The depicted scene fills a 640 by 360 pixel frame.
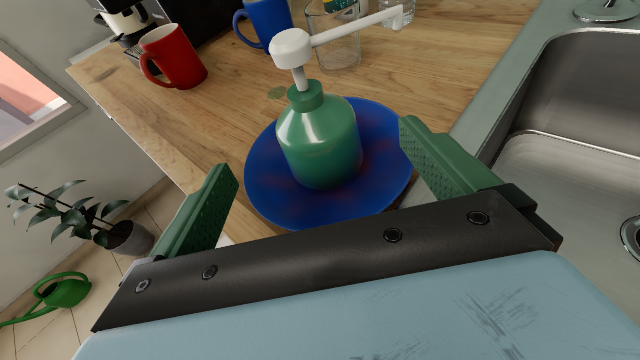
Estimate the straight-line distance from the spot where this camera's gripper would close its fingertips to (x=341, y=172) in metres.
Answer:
0.09

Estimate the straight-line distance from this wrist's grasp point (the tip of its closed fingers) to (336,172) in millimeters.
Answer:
85

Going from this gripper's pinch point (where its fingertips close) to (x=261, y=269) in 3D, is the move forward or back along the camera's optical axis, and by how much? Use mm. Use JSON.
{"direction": "back", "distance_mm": 91}

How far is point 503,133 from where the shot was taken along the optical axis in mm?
378

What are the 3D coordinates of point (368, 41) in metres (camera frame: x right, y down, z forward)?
(0.089, -0.255, 0.429)

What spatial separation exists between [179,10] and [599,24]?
740 mm

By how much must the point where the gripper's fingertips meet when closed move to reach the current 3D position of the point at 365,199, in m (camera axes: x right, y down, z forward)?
(0.050, 0.037, 0.081)

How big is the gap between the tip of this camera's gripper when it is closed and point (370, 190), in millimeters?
107

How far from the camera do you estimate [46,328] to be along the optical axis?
1264mm

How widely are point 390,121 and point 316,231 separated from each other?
0.24 m

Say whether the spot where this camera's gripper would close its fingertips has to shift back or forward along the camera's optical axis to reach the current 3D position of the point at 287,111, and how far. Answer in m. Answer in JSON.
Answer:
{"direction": "forward", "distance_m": 0.065}

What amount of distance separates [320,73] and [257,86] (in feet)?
0.39

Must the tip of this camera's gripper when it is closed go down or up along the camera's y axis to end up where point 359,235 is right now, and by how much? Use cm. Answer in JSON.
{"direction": "down", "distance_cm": 3.2}

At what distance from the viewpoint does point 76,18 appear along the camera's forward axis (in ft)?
3.48

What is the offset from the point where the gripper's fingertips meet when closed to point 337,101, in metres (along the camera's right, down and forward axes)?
(0.021, -0.056, 0.064)

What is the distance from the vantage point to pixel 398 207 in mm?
227

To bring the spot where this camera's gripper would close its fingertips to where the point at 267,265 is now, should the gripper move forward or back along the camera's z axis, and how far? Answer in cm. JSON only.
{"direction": "back", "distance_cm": 9.0}

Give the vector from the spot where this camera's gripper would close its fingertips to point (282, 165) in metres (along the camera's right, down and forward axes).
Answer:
(-0.042, -0.001, 0.139)

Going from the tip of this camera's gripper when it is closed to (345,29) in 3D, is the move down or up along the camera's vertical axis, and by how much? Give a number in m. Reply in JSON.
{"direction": "up", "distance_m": 0.094}

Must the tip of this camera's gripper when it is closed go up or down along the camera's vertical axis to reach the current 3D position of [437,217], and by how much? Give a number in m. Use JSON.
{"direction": "down", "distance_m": 0.027}
